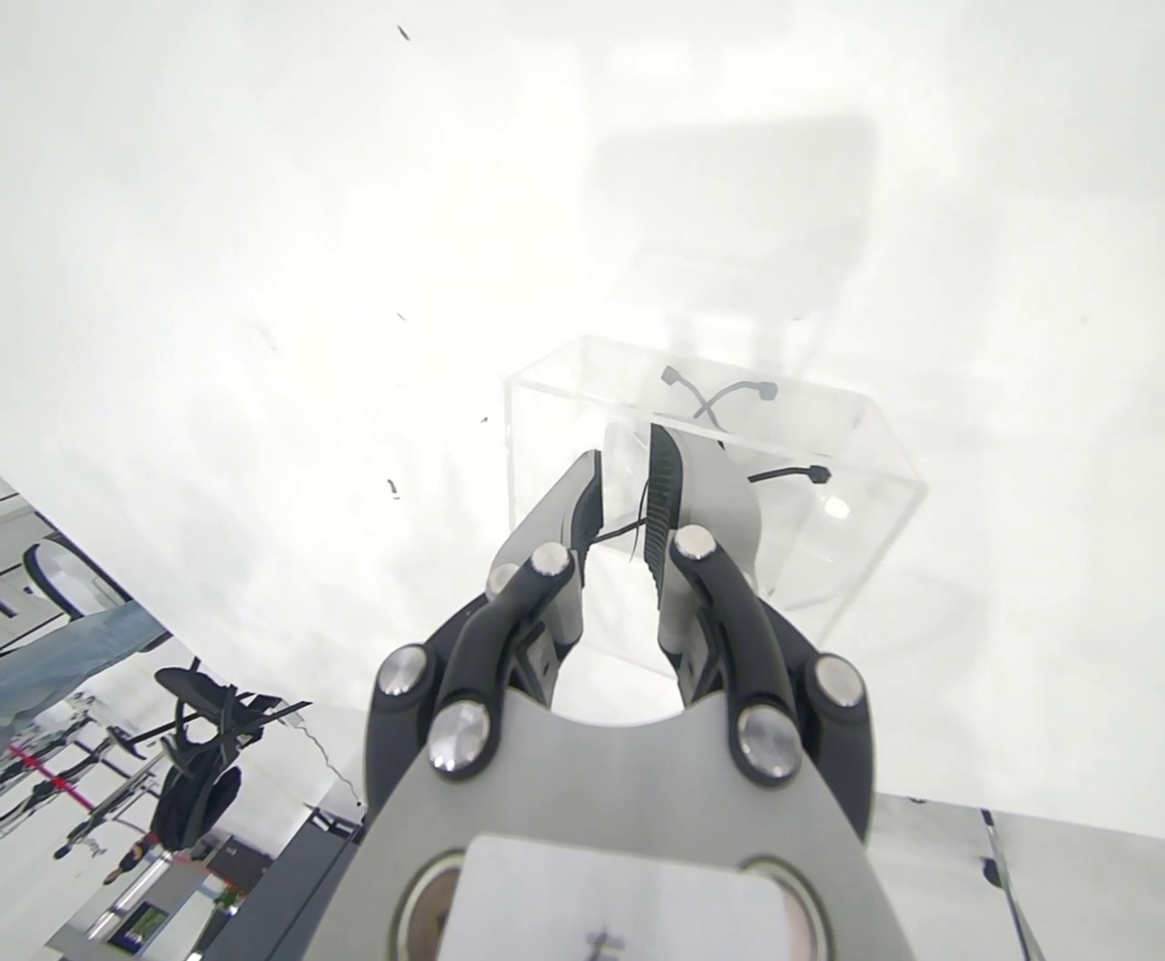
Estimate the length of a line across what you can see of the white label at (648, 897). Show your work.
True size ~ 3.5 cm
Edge pixels: (454, 897), (782, 897)
Apparent size = 782 - 454 = 328 px
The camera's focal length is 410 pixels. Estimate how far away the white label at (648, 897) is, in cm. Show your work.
Depth = focal length * true size / apparent size = 410 * 3.5 / 328 = 4.4 cm
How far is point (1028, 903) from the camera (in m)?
1.185
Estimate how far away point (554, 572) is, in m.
0.082
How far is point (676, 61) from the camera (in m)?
0.091
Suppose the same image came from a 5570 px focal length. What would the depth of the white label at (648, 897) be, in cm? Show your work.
Depth = focal length * true size / apparent size = 5570 * 3.5 / 328 = 59.4 cm
